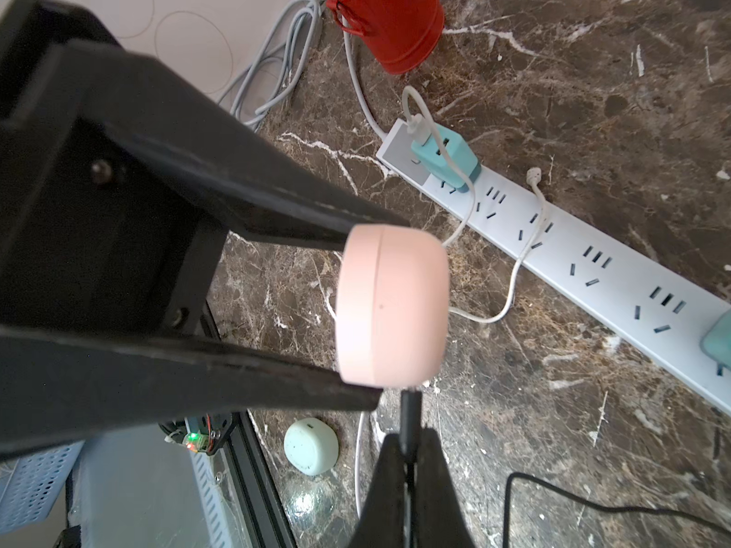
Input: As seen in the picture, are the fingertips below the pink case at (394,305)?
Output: Yes.
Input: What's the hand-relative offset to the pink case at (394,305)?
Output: Move 0.2 inches to the left, 2.0 inches up and 0.2 inches back.
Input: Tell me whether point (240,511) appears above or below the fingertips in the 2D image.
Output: In the 2D image, point (240,511) is below the fingertips.
